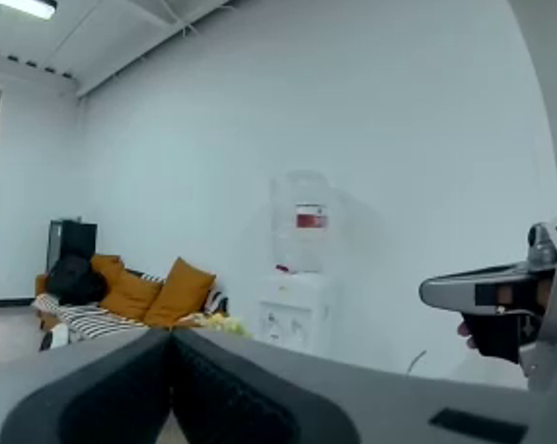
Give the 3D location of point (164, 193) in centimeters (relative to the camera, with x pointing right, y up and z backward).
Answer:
(-86.5, 21.0, -216.1)

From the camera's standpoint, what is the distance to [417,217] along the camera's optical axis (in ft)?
4.61

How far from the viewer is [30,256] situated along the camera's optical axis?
2518mm

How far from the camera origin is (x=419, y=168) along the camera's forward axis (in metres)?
1.40

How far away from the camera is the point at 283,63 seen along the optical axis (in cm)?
171.3

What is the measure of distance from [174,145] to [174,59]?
79.9cm

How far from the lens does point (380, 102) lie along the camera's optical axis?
146.9 cm

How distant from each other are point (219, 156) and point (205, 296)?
92.3 centimetres

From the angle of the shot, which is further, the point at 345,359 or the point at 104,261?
the point at 104,261

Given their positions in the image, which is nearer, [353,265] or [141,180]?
[353,265]

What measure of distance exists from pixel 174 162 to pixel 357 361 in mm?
1762

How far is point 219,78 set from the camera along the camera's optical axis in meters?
1.94

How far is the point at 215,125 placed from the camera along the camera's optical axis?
195.1 cm

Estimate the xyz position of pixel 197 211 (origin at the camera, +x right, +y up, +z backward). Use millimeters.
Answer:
(-548, 68, -2002)

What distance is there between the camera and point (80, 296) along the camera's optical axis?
192.4 cm

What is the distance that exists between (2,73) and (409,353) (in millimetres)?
4171

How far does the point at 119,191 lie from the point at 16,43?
1982 millimetres

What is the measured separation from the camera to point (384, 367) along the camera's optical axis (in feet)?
4.71

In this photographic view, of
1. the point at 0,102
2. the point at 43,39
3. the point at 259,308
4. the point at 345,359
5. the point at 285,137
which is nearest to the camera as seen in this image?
the point at 259,308

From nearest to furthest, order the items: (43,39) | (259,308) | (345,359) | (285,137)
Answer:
1. (259,308)
2. (345,359)
3. (285,137)
4. (43,39)

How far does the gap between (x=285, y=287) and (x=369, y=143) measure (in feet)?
2.63

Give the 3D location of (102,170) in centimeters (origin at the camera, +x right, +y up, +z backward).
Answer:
(-178.8, 51.7, -263.6)
